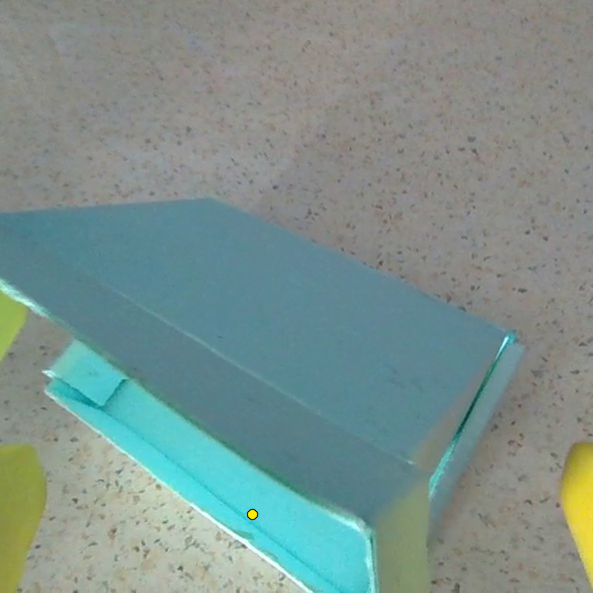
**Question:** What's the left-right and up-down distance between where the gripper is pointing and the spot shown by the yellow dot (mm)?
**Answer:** left 18 mm, then down 98 mm

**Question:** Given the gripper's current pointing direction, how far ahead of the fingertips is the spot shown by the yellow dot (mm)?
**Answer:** about 71 mm

